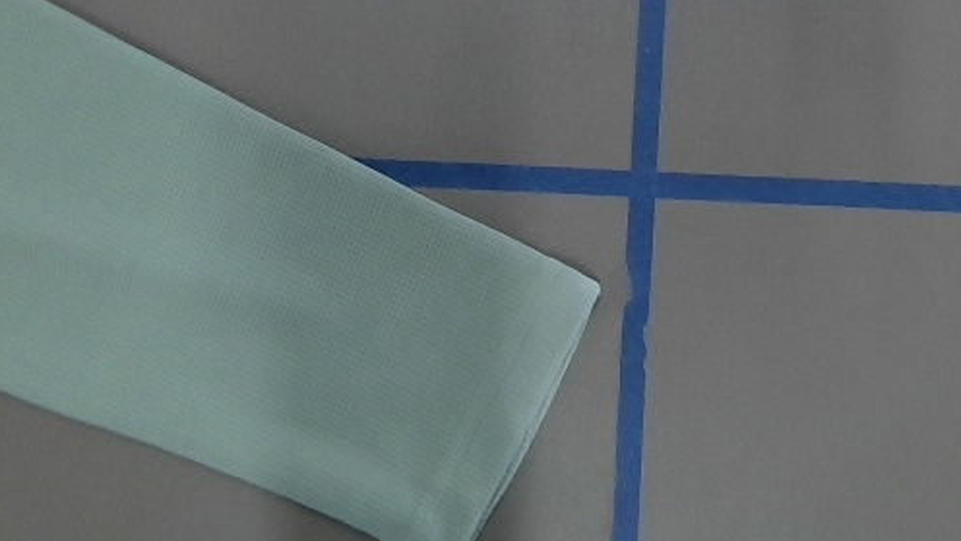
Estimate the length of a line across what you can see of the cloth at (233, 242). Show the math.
Real size ≈ 13.2 cm
Edges: (134, 437), (291, 130)
Size in the image = √((291 − 134)² + (437 − 130)²) = 345 px
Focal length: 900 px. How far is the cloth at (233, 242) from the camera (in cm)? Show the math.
Depth = focal length × real size ÷ size in the image = 900 × 13.2 ÷ 345 = 34.4 cm
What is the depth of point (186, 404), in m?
0.343
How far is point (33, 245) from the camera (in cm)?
34.4
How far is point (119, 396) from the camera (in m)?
0.343
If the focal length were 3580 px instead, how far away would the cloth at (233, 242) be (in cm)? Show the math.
Depth = focal length × real size ÷ size in the image = 3580 × 13.2 ÷ 345 = 137.0 cm
